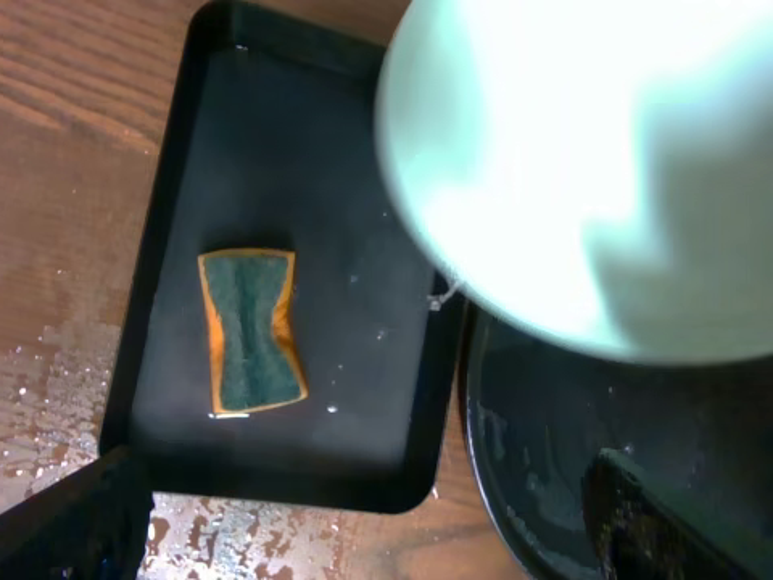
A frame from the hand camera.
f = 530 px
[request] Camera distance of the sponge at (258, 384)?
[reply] 298 mm
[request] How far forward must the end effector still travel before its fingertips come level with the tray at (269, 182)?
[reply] 253 mm
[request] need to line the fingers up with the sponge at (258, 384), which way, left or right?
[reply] left
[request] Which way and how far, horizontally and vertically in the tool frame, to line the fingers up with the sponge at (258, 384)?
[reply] left: 62 mm / down: 107 mm
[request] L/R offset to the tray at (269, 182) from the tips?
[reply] left: 62 mm
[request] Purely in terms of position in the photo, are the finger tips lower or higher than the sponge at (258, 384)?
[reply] lower
